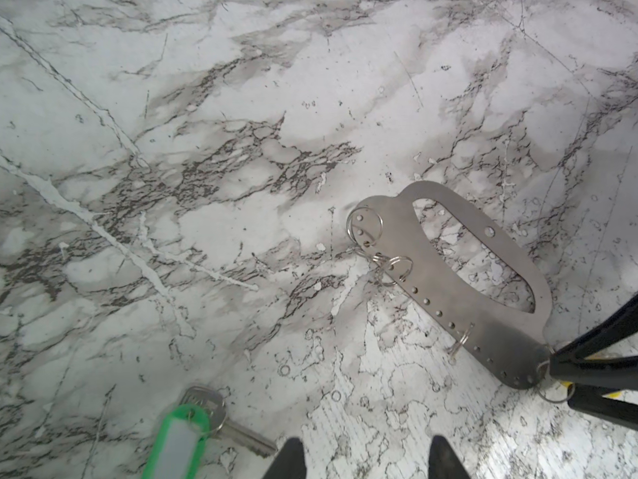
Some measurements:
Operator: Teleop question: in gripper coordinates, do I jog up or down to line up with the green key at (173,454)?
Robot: Go down.
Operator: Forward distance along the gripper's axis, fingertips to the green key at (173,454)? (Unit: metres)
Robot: Close to 0.046 metres.
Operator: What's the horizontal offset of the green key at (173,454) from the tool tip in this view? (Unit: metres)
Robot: 0.090 metres to the left.
